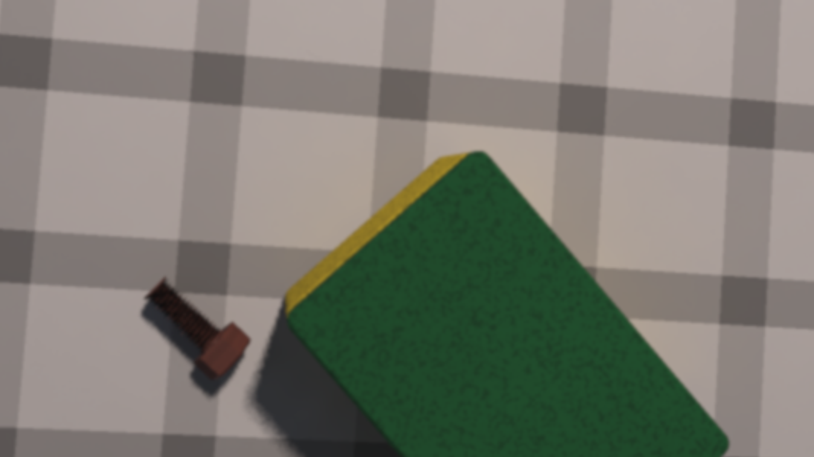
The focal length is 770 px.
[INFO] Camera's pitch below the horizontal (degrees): 80
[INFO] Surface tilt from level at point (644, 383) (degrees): 0
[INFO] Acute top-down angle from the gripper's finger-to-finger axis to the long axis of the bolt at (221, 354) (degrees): 43
